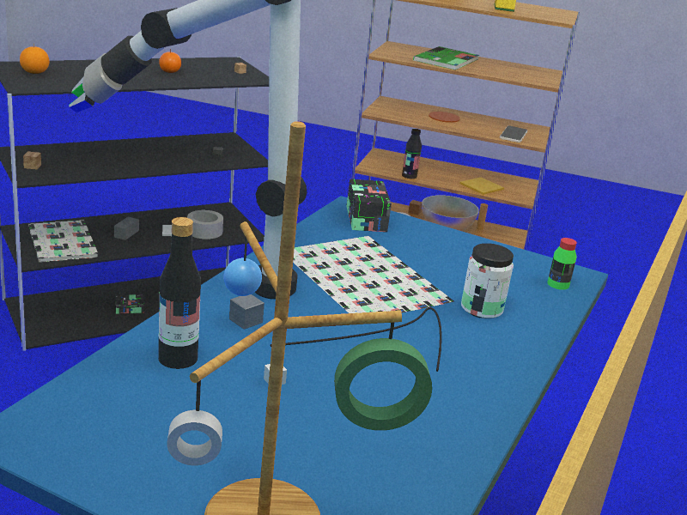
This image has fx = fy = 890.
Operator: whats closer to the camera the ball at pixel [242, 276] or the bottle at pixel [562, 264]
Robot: the ball
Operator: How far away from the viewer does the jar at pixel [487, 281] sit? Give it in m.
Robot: 1.5 m
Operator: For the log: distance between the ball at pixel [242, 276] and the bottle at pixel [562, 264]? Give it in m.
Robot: 0.9 m
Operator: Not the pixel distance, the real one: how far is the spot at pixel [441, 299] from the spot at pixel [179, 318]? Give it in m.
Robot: 0.5 m
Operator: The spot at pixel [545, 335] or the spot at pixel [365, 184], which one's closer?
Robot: the spot at pixel [545, 335]
